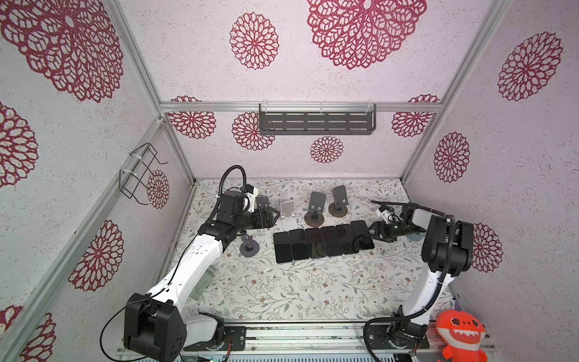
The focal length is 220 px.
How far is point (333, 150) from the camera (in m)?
1.153
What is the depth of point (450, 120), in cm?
95.6
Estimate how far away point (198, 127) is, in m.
1.040
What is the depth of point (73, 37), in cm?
58.5
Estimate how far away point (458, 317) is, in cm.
72.6
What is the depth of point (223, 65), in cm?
84.3
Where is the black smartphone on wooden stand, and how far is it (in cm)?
(298, 241), 100.0 cm
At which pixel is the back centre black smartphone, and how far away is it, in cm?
(285, 255), 94.8 cm
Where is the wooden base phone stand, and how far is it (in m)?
(314, 217), 1.061 m
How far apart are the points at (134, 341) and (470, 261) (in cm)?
74.4
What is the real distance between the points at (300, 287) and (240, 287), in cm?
23.2
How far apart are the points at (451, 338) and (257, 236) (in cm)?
77.1
